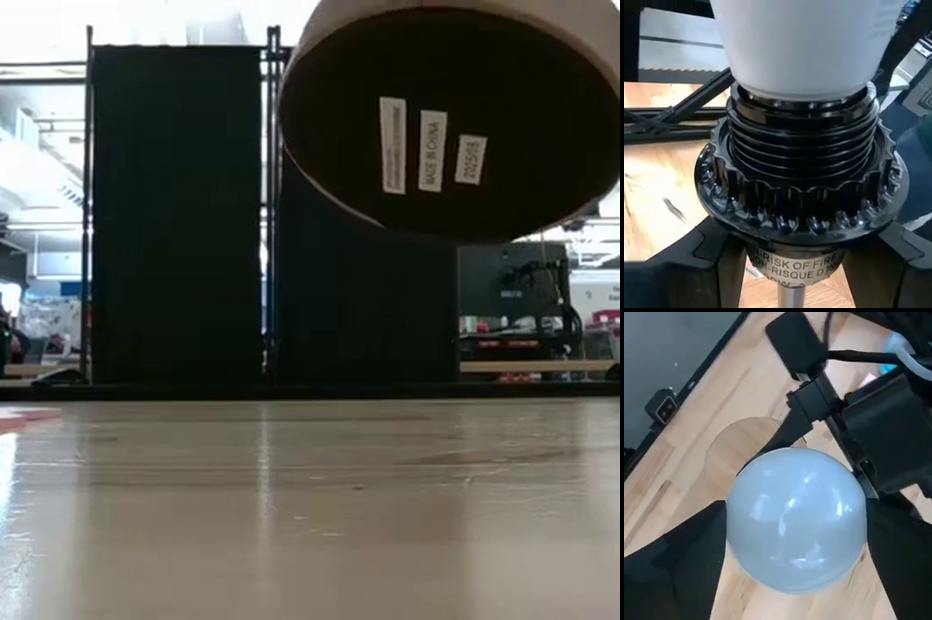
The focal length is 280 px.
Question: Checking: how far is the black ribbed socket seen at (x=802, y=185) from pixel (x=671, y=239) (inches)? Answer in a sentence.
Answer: The vector from the black ribbed socket seen at (x=802, y=185) to pixel (x=671, y=239) has a length of 13.7 in.

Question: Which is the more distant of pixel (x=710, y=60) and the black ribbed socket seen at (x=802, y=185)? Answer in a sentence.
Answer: Of the two, pixel (x=710, y=60) and the black ribbed socket seen at (x=802, y=185), the farther is pixel (x=710, y=60).

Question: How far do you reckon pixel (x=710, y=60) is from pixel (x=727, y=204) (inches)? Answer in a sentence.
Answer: The distance of pixel (x=710, y=60) from pixel (x=727, y=204) is about 96.9 in.

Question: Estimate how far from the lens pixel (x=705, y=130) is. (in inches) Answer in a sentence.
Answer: The distance from the camera to pixel (x=705, y=130) is 20.3 in.

